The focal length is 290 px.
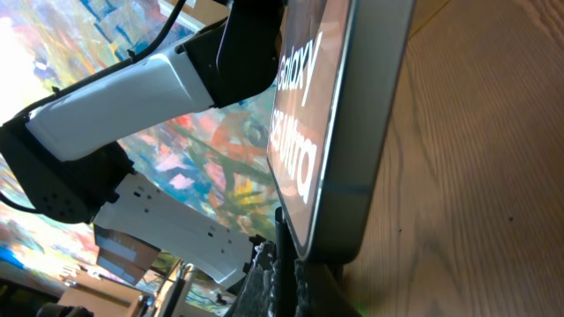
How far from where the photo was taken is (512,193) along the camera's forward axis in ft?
0.949

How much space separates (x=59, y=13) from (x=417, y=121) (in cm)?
96.8

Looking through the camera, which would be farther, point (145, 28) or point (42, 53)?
point (42, 53)

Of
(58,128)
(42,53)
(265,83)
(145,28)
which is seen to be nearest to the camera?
(265,83)

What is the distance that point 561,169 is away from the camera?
0.262 metres

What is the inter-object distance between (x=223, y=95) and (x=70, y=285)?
13.316ft

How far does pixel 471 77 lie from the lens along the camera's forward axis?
0.416 metres

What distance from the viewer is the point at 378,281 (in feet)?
1.270

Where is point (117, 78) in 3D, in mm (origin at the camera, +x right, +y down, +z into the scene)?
(-132, -64, 233)

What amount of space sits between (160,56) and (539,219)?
0.356 metres

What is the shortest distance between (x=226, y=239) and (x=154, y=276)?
83.67 inches

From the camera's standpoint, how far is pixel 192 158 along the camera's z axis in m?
1.164

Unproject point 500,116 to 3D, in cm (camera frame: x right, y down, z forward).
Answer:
(26.8, -4.9, 34.4)

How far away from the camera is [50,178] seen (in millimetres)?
273

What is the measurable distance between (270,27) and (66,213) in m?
0.275

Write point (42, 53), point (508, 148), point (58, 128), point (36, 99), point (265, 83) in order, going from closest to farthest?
point (265, 83) < point (58, 128) < point (508, 148) < point (42, 53) < point (36, 99)

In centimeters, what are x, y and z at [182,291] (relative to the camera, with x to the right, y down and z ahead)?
(-44.8, 62.7, 132.4)

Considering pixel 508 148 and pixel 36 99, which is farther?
pixel 36 99

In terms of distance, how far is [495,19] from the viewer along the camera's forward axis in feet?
1.413

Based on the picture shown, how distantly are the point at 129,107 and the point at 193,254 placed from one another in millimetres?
199

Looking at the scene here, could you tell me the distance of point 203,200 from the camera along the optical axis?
1376mm

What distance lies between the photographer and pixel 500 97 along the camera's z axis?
357mm

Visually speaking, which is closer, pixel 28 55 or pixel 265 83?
pixel 265 83
